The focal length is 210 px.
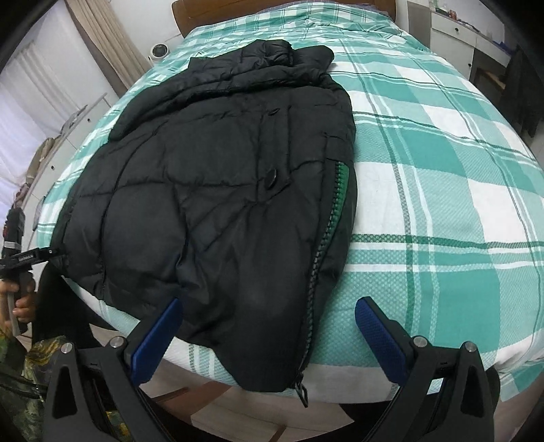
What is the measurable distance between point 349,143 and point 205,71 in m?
0.34

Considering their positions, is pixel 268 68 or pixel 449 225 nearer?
pixel 449 225

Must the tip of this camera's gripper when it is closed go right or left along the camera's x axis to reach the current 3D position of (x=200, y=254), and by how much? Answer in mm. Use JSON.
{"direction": "left", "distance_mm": 51}

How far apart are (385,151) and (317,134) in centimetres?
9.8

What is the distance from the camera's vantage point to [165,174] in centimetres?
18.1

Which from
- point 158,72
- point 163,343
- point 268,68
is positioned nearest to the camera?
point 163,343

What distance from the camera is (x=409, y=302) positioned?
123mm

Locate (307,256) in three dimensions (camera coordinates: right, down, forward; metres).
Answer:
(0.019, 0.009, 0.104)

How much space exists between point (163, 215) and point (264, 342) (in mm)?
132

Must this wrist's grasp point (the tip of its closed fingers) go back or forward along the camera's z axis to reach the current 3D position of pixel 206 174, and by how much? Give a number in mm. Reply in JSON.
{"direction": "forward", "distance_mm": 43}

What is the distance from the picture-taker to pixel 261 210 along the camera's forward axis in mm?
133

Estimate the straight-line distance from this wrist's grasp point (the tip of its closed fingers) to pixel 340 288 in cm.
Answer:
5.2

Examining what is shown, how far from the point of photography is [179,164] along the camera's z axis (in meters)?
0.18

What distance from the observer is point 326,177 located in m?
0.12

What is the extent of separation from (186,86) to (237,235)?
0.34 meters

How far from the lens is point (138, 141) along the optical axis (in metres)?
0.24

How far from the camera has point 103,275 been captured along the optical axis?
192mm

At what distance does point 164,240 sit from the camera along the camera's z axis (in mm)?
152

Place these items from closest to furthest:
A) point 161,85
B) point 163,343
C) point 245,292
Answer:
point 163,343, point 245,292, point 161,85

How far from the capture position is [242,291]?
10.3cm

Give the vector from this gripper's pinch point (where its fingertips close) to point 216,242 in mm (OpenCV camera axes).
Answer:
(-39, -33, 16)

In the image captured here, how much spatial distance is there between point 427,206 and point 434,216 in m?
0.01

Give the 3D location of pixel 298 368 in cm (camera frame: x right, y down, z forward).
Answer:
(1.5, 7.1, 9.7)

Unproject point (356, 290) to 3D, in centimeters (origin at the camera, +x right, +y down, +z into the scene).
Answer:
(6.2, 3.8, 13.9)

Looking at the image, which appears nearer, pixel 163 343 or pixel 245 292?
pixel 163 343

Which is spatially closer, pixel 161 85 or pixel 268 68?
pixel 268 68
